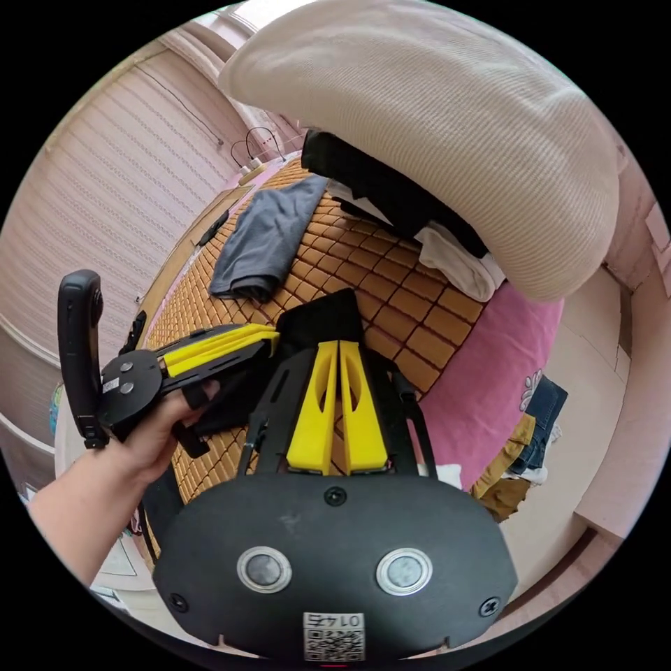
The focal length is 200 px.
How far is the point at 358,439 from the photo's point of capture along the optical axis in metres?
0.064

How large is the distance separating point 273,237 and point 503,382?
44.5 centimetres

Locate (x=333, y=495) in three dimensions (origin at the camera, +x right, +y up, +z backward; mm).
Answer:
(0, -43, -45)

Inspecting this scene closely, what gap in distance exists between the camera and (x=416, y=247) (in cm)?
22.2

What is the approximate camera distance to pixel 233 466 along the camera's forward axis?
0.239 metres

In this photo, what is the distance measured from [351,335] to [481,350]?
13.8 centimetres

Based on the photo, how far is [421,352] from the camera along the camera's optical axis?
0.599 ft

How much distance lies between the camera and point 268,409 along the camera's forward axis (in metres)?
0.075

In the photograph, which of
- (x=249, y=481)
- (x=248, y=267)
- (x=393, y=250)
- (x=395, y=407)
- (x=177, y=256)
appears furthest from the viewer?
(x=177, y=256)

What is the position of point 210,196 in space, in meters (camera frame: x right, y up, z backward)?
(-1.119, 1.308, -1.277)

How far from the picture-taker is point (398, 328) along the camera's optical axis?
0.662ft

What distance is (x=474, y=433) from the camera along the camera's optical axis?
140 millimetres

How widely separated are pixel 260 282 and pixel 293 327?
0.117m

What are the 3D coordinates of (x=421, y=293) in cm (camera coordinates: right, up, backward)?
(9.8, 5.2, -20.1)

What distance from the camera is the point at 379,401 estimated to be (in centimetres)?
7.8

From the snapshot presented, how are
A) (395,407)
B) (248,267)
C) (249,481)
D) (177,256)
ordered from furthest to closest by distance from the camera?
(177,256) > (248,267) > (395,407) > (249,481)

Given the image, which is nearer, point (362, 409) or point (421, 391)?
point (362, 409)

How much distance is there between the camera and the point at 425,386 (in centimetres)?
17.0

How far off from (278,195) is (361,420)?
0.575 meters

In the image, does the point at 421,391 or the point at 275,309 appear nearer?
the point at 421,391

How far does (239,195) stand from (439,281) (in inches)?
45.06

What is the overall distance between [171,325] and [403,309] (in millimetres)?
757

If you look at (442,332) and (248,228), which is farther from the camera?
(248,228)
